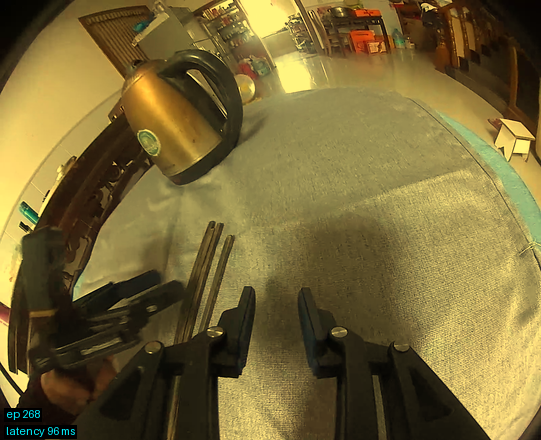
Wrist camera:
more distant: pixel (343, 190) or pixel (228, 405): Pixel (343, 190)
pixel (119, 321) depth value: 10.8 cm
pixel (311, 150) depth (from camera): 22.7 cm
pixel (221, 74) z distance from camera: 18.9 cm
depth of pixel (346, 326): 12.3 cm
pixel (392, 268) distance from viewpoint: 12.9 cm
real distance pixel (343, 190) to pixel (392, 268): 8.5 cm
